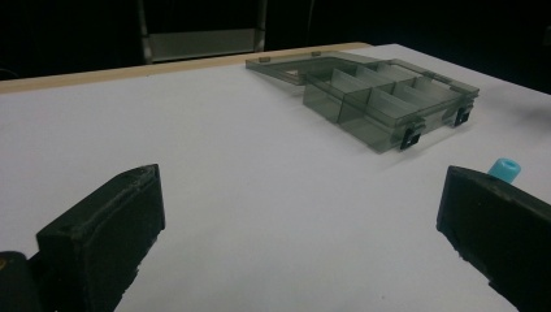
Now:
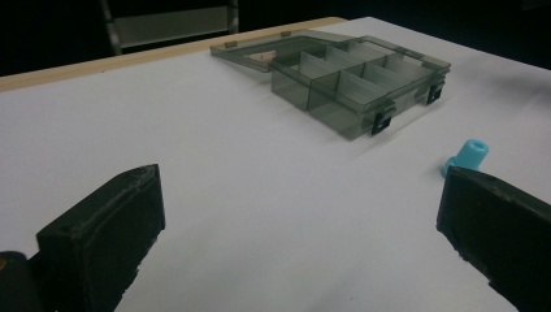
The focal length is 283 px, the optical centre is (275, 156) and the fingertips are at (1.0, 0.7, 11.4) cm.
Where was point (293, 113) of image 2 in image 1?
[323, 125]
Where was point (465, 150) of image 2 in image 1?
[497, 167]
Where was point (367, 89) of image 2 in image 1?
[397, 105]
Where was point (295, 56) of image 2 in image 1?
[327, 73]
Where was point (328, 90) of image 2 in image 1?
[360, 103]
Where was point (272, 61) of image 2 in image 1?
[306, 75]
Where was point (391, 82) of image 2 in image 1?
[421, 101]
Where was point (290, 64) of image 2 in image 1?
[323, 79]
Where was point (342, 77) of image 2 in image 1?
[373, 93]
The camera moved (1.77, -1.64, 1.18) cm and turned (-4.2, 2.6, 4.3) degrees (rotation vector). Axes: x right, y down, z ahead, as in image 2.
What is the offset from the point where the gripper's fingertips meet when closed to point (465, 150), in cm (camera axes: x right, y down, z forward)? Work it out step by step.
Match in image 1: (497, 167)
Lens distortion: small
Corrected for the turn = (497, 167) rotated by (4.2, -2.6, -4.3) degrees = (477, 131)
Parallax in y = 131 − 150 = -19 px
Pixels from centre = 131 − 156 = -25 px
Depth = (focal length × move down − pixels from centre × move ahead) ÷ parallax = (283 × (-1.64) − (-25) × 1.18) ÷ (-19) = (-464.12 − (-29.5)) ÷ (-19) = -434.62 ÷ (-19) = 22.9 cm
Right of the camera ≈ 15.6 cm
Down from the camera ≈ -0.5 cm
Offset = (right, down, depth) − fingertips = (15.6, -0.5, 22.9) − (1.0, 0.7, 11.4) = (14.6, -1.2, 11.5) cm
Would closing now pinch that exact spot? no
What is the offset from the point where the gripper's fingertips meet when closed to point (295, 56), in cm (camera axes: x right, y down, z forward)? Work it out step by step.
Match in image 1: (327, 73)
Lens distortion: small
Corrected for the turn = (327, 73) rotated by (4.2, -2.6, -4.3) degrees = (308, 47)
Parallax in x = 308 − 295 = 13 px
Pixels from centre = 308 − 275 = 33 px
Depth = (focal length × move right − pixels from centre × move ahead) ÷ parallax = (283 × 1.77 − 33 × 1.18) ÷ 13 = (500.91 − 38.94) ÷ 13 = 461.97 ÷ 13 = 35.5 cm
Right of the camera = (x − centre x) × depth ÷ focal length = (295 − 275) × 35.5 ÷ 283 = 2.5 cm
Down from the camera = (y − centre y) × depth ÷ focal length = (56 − 156) × 35.5 ÷ 283 = -12.5 cm
Offset = (right, down, depth) − fingertips = (2.5, -12.5, 35.5) − (1.0, 0.7, 11.4) = (1.5, -13.2, 24.1) cm
Would closing now pinch that exact spot? no
